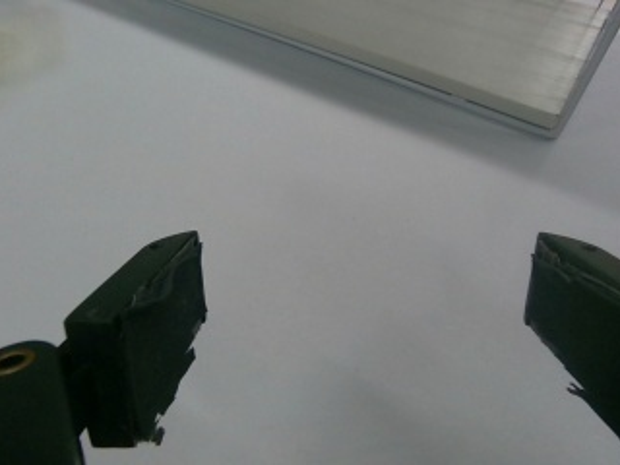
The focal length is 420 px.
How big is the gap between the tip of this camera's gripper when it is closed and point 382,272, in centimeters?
7.1

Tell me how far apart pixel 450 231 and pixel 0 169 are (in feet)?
0.755

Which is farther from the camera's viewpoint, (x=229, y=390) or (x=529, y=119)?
(x=529, y=119)

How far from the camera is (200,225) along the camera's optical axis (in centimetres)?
19.9

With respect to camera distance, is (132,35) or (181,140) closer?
(181,140)

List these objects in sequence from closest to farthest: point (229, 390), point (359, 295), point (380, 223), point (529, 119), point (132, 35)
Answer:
point (229, 390)
point (359, 295)
point (380, 223)
point (529, 119)
point (132, 35)

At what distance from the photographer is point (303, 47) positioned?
0.289m

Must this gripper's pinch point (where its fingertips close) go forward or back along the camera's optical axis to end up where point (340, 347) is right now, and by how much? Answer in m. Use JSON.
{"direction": "forward", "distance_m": 0.048}

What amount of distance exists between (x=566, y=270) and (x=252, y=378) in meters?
0.113

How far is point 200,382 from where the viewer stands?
0.505 feet

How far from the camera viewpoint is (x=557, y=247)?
0.273 ft

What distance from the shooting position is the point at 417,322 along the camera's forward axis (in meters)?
0.166

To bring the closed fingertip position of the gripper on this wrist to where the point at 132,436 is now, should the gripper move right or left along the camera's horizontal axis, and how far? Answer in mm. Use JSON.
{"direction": "left", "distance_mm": 42}

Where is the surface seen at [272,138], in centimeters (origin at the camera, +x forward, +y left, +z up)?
(23.6, 2.1, 5.2)

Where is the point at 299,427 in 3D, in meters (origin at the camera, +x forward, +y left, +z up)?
(0.144, 0.003, -0.066)

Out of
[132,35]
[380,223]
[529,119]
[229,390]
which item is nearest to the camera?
[229,390]

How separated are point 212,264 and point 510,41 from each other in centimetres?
24.0

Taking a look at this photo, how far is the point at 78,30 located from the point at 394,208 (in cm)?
27.6

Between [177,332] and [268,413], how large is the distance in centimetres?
7.9

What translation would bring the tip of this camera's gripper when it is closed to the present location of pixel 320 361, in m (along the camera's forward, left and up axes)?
(0.046, 0.010, -0.042)

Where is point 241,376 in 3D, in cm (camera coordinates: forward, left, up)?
(15.5, 2.5, -5.3)

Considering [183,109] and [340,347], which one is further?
[183,109]

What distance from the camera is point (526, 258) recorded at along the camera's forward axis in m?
0.182

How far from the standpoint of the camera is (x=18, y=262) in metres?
0.189

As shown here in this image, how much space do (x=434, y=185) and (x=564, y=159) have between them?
77 mm

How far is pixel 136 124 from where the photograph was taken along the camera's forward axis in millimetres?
245

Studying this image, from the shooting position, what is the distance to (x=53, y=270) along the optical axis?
0.185 metres
